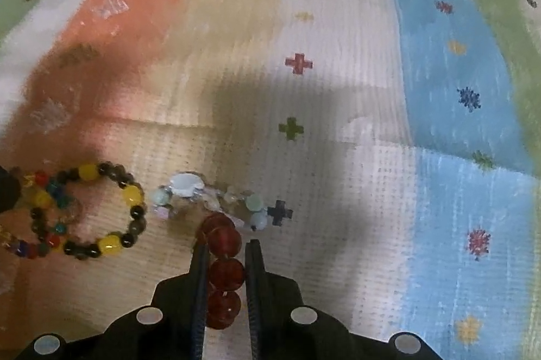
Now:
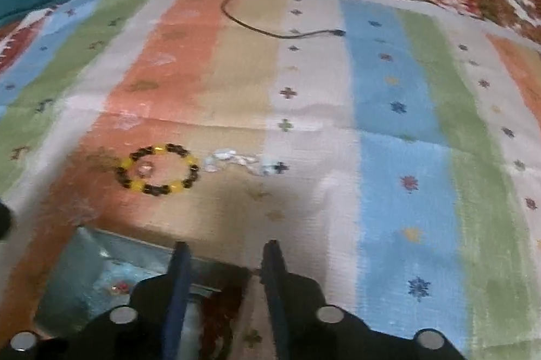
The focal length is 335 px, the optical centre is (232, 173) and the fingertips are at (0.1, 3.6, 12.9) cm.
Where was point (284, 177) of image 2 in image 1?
[286, 232]
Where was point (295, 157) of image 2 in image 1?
[307, 193]
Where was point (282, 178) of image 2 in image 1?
[284, 236]
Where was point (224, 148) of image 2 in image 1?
[188, 174]
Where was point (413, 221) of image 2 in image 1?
[474, 308]
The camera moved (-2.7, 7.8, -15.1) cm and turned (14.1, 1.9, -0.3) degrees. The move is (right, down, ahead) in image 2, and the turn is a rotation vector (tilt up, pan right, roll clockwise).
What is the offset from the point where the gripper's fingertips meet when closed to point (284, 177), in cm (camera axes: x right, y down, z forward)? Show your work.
Match in image 1: (286, 232)
Lens distortion: small
Corrected for the turn = (286, 232) rotated by (-14.1, -1.9, 0.3) degrees = (278, 323)
Shift in y = 323 - 177 = 146 px
Pixels from centre = 323 - 173 = 150 px
Depth = (focal length * move down - pixels from centre * move ahead) / shift = (335 * 7.8 - 150 * (-15.1)) / 146 = (2613 - (-2265)) / 146 = 4878 / 146 = 33.4 cm
Right of the camera = (x - centre x) * depth / focal length = (284 - 232) * 33.4 / 335 = 5.2 cm
Down from the camera = (y - centre y) * depth / focal length = (177 - 173) * 33.4 / 335 = 0.4 cm
From the fingertips = (right, down, depth) - fingertips = (5.2, 0.4, 33.4) - (0.1, 3.6, 12.9) = (5.1, -3.2, 20.5) cm
Between the fingers? no
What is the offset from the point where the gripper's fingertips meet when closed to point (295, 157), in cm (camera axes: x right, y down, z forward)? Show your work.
Match in image 1: (307, 193)
Lens distortion: small
Corrected for the turn = (307, 193) rotated by (-14.1, -1.9, 0.3) degrees = (298, 279)
Shift in y = 279 - 157 = 122 px
Pixels from centre = 279 - 173 = 106 px
Depth = (focal length * move down - pixels from centre * move ahead) / shift = (335 * 7.8 - 106 * (-15.1)) / 122 = (2613 - (-1600.6)) / 122 = 4213.6 / 122 = 34.5 cm
Right of the camera = (x - centre x) * depth / focal length = (295 - 232) * 34.5 / 335 = 6.5 cm
Down from the camera = (y - centre y) * depth / focal length = (157 - 173) * 34.5 / 335 = -1.6 cm
From the fingertips = (right, down, depth) - fingertips = (6.5, -1.6, 34.5) - (0.1, 3.6, 12.9) = (6.4, -5.2, 21.6) cm
Between the fingers? no
